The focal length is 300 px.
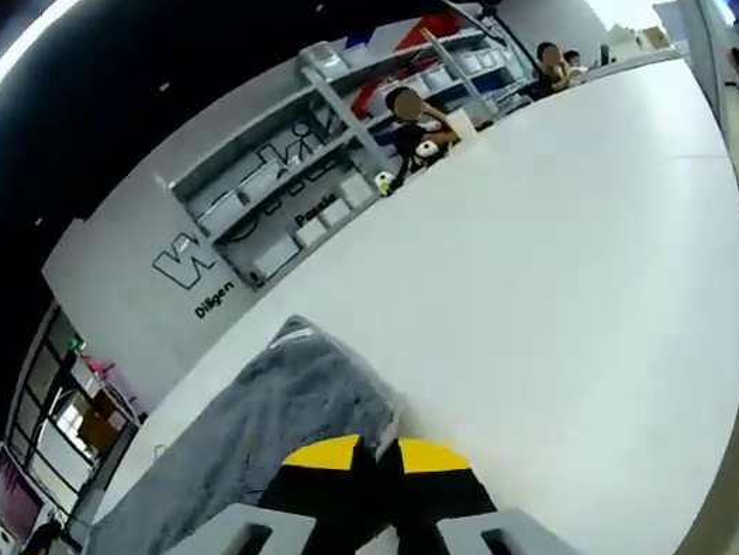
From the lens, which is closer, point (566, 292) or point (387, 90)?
point (566, 292)

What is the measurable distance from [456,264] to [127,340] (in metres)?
2.98

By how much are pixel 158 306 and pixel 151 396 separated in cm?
87.1

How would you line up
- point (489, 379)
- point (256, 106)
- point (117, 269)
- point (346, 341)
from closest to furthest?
1. point (489, 379)
2. point (346, 341)
3. point (117, 269)
4. point (256, 106)

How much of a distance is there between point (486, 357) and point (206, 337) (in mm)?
2840

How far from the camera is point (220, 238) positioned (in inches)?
96.27

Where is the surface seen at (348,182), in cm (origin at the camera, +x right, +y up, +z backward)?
(-18.3, 83.4, -252.1)

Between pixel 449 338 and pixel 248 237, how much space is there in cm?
270.5

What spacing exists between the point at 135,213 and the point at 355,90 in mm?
2564

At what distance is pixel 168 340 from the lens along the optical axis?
2.27 metres

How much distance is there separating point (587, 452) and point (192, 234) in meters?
2.92

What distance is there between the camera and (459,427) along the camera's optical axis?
11.3 centimetres

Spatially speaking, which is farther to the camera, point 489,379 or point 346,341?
point 346,341

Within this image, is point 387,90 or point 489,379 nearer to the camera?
point 489,379

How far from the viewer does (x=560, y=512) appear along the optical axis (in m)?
0.06

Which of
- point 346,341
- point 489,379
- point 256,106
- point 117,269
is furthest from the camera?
point 256,106

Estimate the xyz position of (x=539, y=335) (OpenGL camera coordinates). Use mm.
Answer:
(82, -27, -124)

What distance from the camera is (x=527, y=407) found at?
98mm

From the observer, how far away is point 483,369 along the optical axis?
133 mm

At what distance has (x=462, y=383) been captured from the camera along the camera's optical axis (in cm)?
13.4

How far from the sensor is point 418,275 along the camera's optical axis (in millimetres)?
287

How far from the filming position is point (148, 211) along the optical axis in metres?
2.20

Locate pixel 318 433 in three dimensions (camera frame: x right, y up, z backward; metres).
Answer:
(-0.032, -0.095, -0.164)
